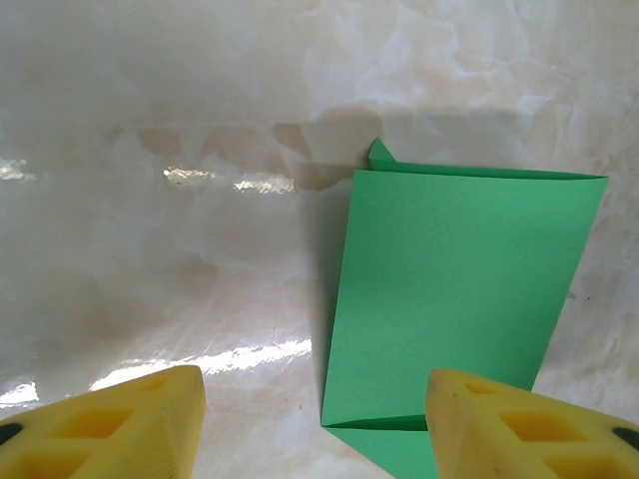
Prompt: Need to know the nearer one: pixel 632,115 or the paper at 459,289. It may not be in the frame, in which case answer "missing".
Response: the paper at 459,289

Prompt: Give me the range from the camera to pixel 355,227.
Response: 12.8 cm

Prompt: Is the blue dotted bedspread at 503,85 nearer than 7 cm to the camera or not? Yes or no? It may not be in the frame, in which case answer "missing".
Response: missing

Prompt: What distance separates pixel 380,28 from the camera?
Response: 12.4 cm

